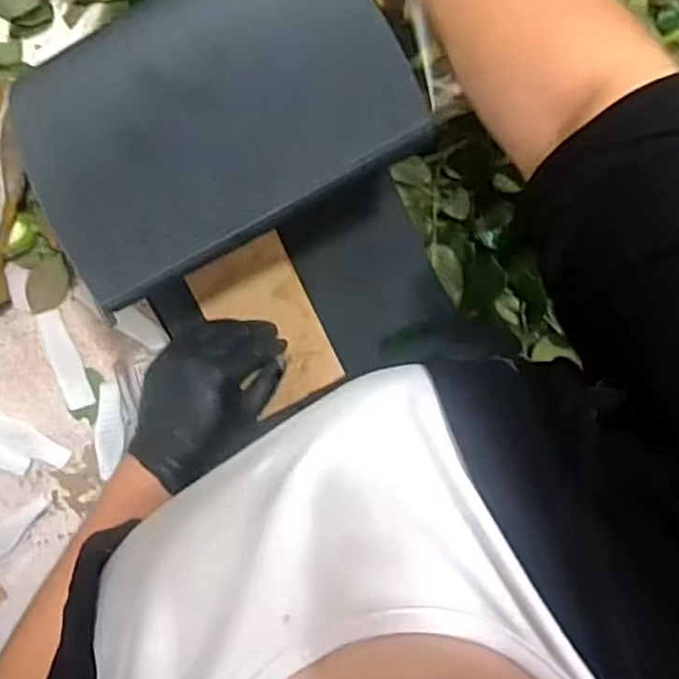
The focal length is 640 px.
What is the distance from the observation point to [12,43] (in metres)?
0.514

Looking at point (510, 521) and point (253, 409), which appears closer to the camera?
point (510, 521)

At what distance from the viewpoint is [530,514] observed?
0.744 feet

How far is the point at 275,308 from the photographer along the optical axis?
19.97 inches

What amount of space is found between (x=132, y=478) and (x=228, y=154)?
217 mm

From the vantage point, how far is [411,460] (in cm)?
26.7

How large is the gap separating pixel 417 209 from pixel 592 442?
12.60 inches

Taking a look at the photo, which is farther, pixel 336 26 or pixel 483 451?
pixel 336 26

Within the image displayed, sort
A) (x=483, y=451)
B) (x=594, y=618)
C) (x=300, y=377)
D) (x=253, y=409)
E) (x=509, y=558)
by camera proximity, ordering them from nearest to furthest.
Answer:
(x=594, y=618) < (x=509, y=558) < (x=483, y=451) < (x=253, y=409) < (x=300, y=377)

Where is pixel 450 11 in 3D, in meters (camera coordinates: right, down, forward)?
(0.061, -0.181, 0.360)

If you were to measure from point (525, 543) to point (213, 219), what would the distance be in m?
0.231

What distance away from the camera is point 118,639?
265 mm

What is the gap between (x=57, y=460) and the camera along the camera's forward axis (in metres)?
0.554

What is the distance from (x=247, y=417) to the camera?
0.460 meters

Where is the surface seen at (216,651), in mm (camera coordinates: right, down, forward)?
(-47, 119, 245)

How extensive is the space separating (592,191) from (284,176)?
15.7cm

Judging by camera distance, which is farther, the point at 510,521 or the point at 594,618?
the point at 510,521

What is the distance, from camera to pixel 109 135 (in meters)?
0.335

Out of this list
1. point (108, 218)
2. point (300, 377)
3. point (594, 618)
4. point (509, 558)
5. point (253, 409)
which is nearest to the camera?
point (594, 618)

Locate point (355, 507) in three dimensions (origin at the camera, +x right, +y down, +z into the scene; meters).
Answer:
(0.006, 0.068, 0.266)

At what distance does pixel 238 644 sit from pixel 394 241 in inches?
13.85

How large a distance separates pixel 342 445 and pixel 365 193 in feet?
0.942

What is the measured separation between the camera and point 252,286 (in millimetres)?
502
